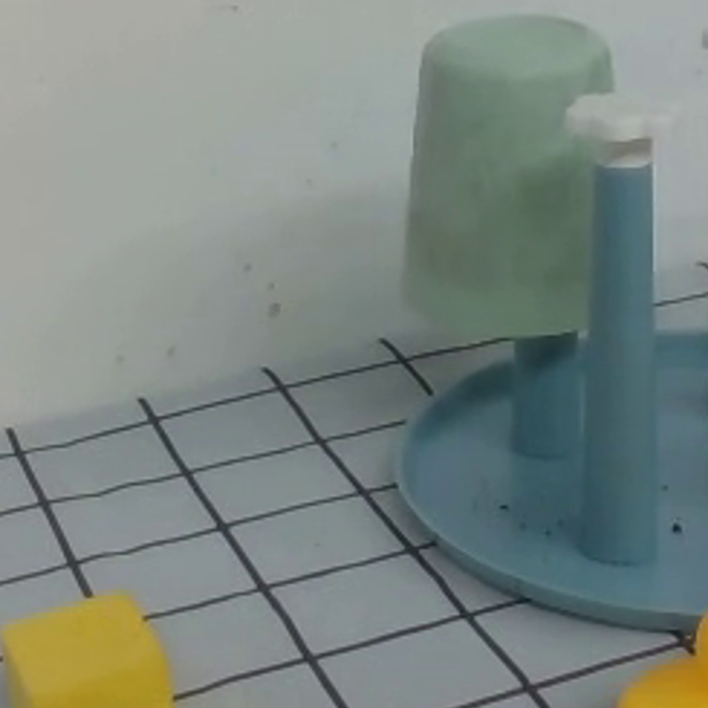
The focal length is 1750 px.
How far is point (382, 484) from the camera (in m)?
0.576
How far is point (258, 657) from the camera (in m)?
0.488
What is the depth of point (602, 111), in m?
0.475
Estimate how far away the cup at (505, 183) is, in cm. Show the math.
Actual size ≈ 10.4 cm
Edges: (490, 336), (523, 14)
Apparent size = sqrt((523 - 490)^2 + (336 - 14)^2) = 324 px
Distance from the camera = focal length * actual size / apparent size = 1750 * 10.4 / 324 = 56.2 cm
